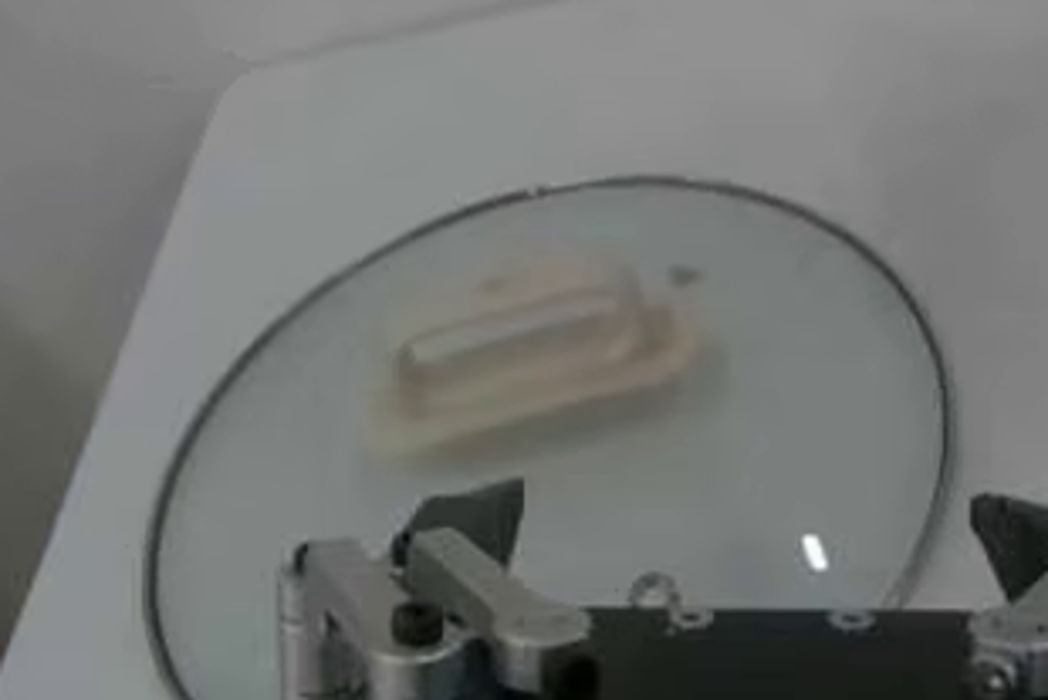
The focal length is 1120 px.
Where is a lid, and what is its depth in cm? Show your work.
Pixel: (637, 343)
Opposite edges: (145, 577), (924, 327)
Apparent size = √((924 - 145)² + (577 - 327)²) = 818 px
Real size ≈ 28.3 cm
Distance = focal length · real size / apparent size = 1120 · 28.3 / 818 = 38.7 cm
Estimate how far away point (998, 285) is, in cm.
42.1
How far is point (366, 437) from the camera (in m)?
0.367
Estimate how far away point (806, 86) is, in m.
0.549
